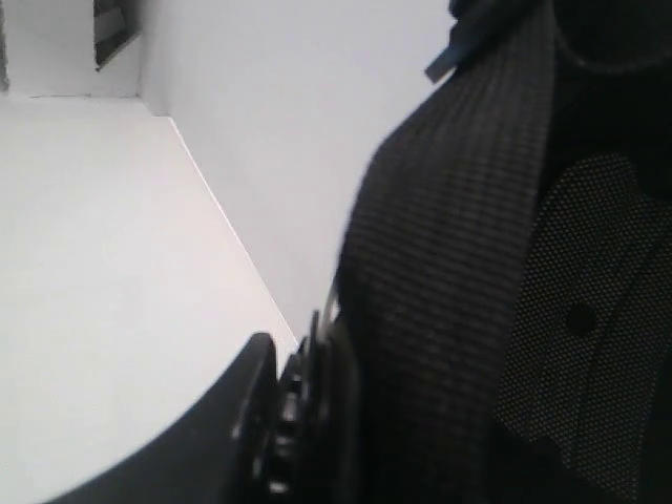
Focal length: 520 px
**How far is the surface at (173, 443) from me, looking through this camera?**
7.2 cm.

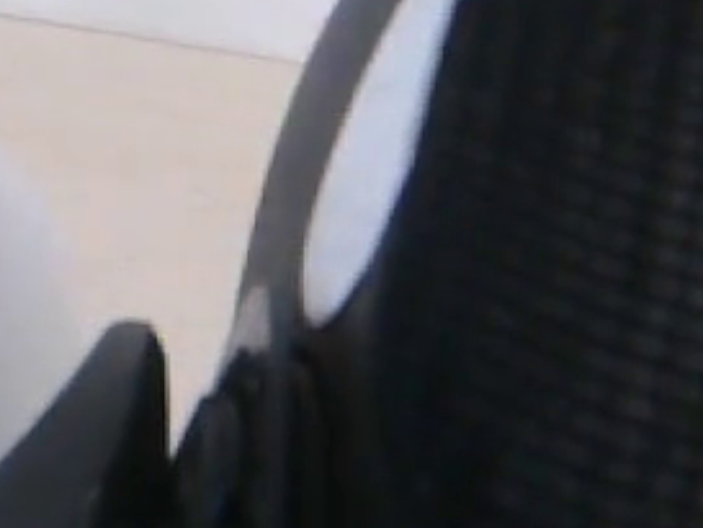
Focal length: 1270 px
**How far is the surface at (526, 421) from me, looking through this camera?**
7.1 cm.

